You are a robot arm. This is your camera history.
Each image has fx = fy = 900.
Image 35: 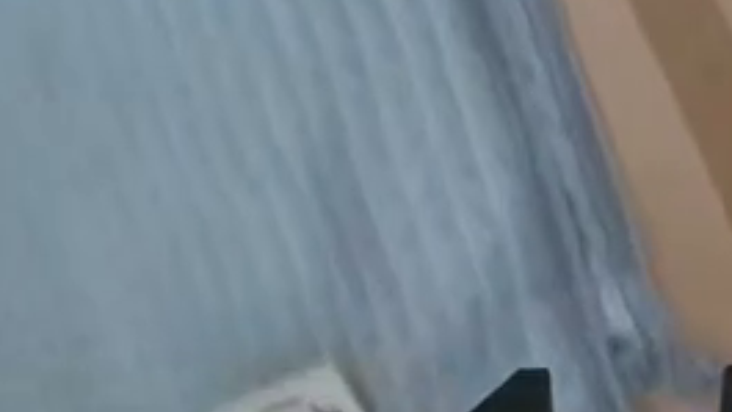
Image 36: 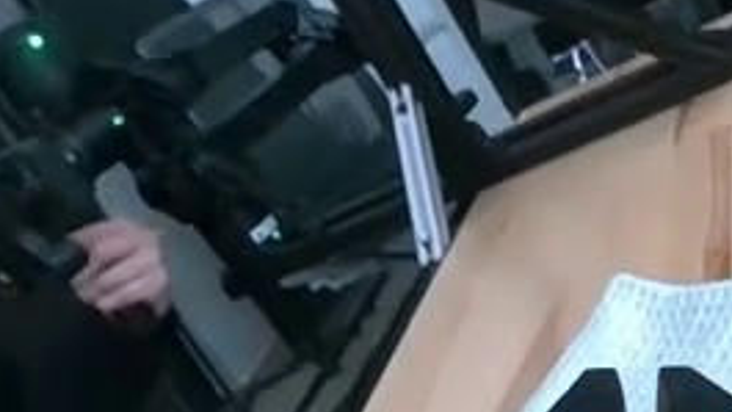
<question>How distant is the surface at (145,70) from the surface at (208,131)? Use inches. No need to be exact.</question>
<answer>3</answer>
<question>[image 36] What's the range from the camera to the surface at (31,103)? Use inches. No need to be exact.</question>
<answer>29</answer>
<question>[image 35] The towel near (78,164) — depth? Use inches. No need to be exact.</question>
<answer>8</answer>
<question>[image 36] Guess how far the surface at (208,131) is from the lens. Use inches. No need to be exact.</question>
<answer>32</answer>
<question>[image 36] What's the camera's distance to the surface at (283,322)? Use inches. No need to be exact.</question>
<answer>106</answer>
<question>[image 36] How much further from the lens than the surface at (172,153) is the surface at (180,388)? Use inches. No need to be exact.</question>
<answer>70</answer>
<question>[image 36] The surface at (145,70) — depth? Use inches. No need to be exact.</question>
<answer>31</answer>
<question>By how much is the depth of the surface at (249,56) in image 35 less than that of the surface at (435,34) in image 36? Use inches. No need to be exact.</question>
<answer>23</answer>
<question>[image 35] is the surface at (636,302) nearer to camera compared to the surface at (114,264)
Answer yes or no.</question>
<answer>Yes</answer>
